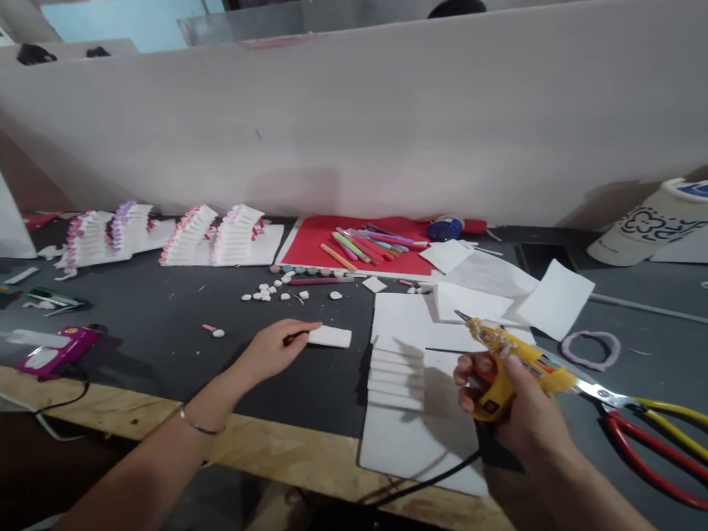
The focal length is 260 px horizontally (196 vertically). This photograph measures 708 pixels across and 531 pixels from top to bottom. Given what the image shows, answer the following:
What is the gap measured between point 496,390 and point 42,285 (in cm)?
86.7

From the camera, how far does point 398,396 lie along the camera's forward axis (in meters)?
0.326

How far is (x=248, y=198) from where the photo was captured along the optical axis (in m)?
0.647

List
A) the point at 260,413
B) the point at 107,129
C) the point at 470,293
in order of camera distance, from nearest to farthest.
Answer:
1. the point at 260,413
2. the point at 470,293
3. the point at 107,129

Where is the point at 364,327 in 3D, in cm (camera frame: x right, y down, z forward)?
(1.5, 13.3, 42.4)

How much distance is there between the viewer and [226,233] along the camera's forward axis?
561 mm

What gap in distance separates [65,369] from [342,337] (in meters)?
0.426

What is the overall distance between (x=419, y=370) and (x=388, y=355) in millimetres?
45

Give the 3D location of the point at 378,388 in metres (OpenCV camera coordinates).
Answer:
(0.030, 0.208, 0.333)

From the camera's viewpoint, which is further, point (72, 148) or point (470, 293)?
point (72, 148)

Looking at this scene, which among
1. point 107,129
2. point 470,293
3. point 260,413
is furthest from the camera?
point 107,129

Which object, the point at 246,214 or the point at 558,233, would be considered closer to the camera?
the point at 246,214

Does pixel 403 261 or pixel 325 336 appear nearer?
pixel 325 336

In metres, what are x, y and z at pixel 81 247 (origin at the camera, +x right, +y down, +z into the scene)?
(-0.643, -0.059, 0.550)

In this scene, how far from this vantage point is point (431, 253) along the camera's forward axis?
56.2cm

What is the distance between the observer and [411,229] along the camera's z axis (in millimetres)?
620

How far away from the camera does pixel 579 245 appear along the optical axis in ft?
1.971

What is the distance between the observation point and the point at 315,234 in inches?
24.06

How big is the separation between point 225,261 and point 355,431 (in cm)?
45.8

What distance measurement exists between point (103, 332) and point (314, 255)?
433 millimetres

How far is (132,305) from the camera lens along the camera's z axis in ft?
1.503

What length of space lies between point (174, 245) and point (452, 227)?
61.6 centimetres

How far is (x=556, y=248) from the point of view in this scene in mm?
585
